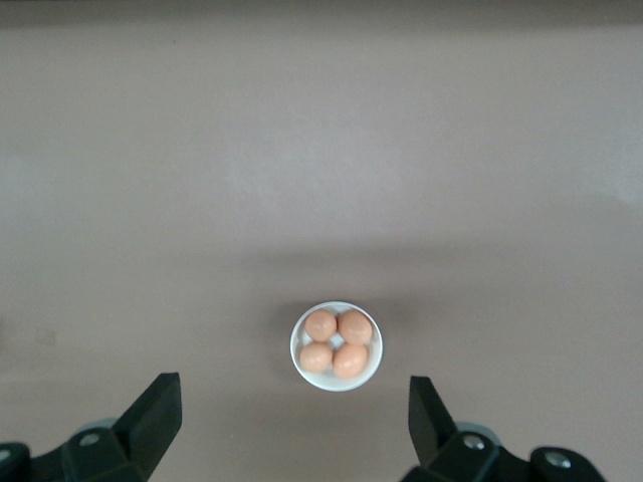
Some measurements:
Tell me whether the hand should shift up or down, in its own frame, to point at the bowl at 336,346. down
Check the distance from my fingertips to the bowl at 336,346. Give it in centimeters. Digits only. 38.1
